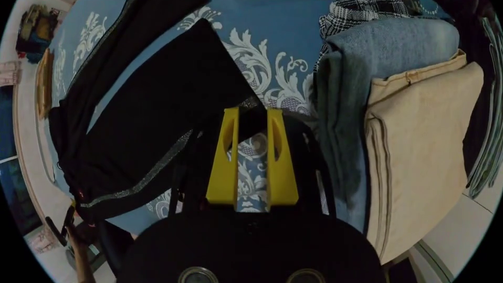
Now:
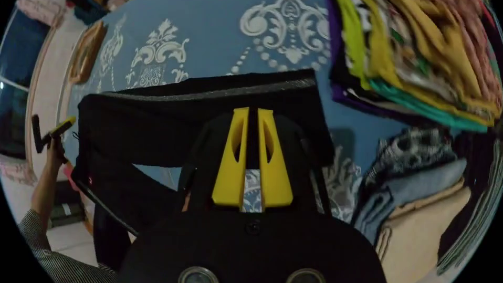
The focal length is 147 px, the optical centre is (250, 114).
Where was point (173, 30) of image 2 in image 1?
[96, 17]
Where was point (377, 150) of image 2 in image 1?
[321, 35]
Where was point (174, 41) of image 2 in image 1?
[97, 25]
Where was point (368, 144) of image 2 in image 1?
[305, 30]
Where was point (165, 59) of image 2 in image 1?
[93, 45]
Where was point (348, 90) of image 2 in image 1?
out of view
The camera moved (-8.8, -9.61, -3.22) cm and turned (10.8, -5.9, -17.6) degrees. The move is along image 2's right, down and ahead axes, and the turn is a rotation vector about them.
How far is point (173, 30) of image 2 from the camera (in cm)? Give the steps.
In image 1: (96, 17)
Lens distortion: too large to triangulate
Depth ~ 31.4 cm
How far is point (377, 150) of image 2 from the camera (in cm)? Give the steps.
In image 1: (321, 35)
Lens distortion: too large to triangulate
Depth ~ 19.1 cm
